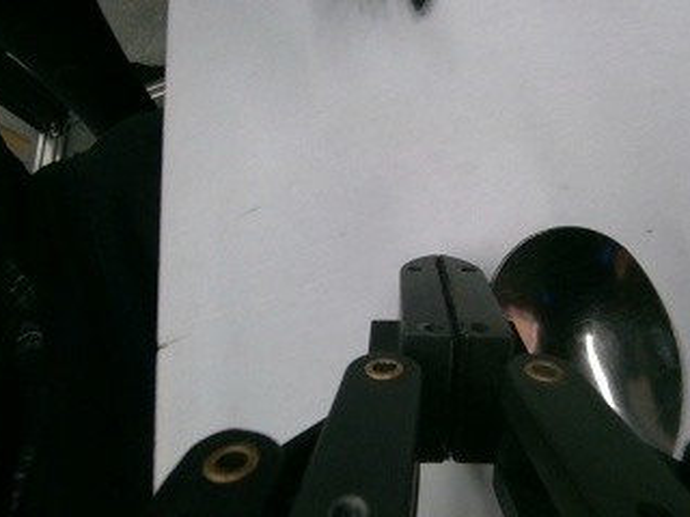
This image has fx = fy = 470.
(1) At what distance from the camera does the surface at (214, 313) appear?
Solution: Estimated at 13.4 centimeters.
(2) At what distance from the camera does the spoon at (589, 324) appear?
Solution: Estimated at 8.2 centimeters.
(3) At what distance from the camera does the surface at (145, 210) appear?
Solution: Estimated at 24.6 centimeters.
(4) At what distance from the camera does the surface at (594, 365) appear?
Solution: Estimated at 8.0 centimeters.
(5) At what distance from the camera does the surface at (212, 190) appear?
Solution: Estimated at 15.3 centimeters.
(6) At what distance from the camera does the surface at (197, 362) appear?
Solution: Estimated at 12.9 centimeters.
